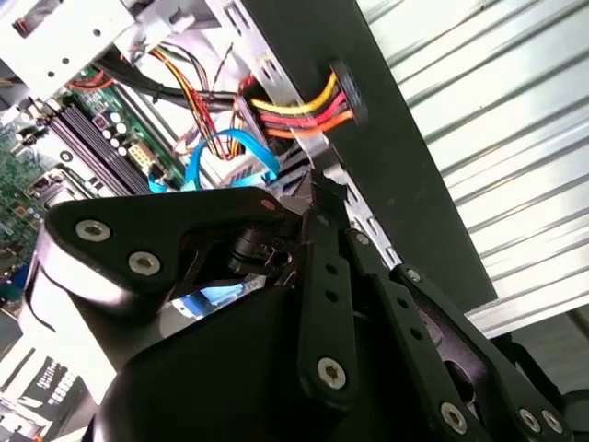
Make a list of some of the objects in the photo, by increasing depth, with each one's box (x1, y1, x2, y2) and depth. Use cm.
1. yellow red cable bundle: [250, 73, 354, 139]; 14.4 cm
2. yellow red cable bundle: [151, 49, 235, 160]; 25.5 cm
3. corrugated metal panel: [359, 0, 589, 304]; 31.7 cm
4. black ram module: [49, 104, 151, 196]; 31.8 cm
5. green motherboard: [0, 88, 183, 265]; 34.2 cm

